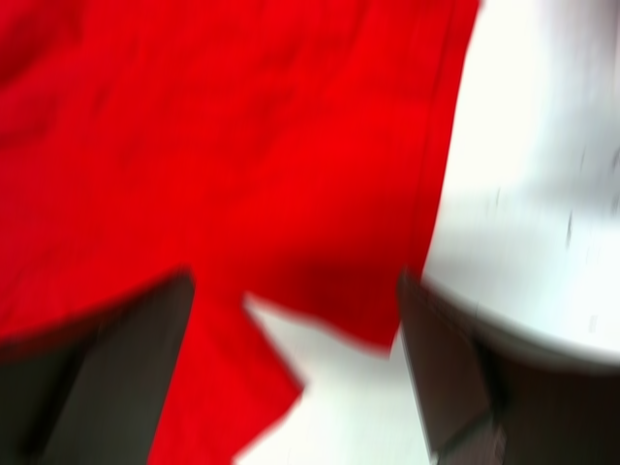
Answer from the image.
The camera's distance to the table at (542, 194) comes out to 20.2 cm.
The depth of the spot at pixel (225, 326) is 25.2 cm.
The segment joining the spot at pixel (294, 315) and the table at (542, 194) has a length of 15.8 cm.
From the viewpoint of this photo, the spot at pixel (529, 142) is 19.9 cm away.
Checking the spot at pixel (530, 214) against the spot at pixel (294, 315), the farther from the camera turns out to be the spot at pixel (294, 315).
